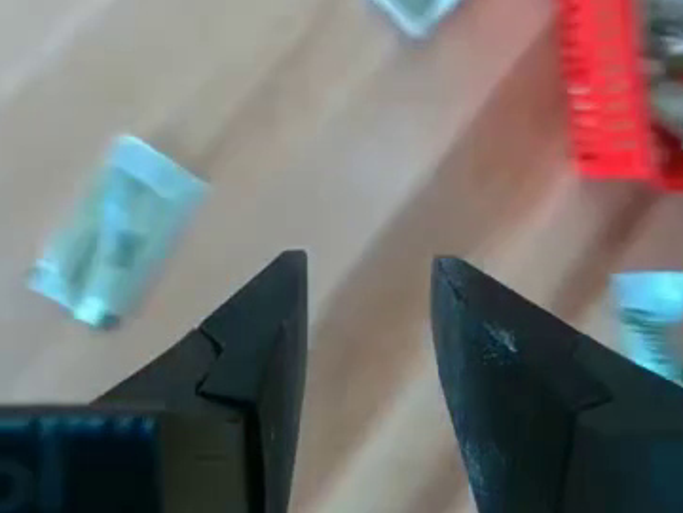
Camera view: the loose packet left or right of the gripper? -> left
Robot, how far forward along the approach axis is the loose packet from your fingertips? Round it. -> about 10 centimetres
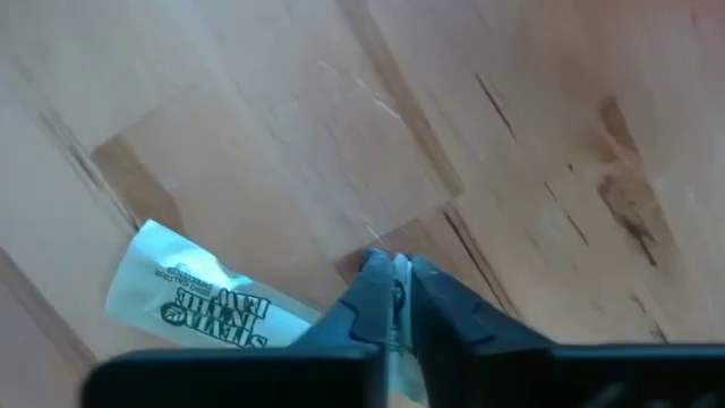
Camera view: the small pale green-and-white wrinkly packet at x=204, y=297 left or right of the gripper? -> left
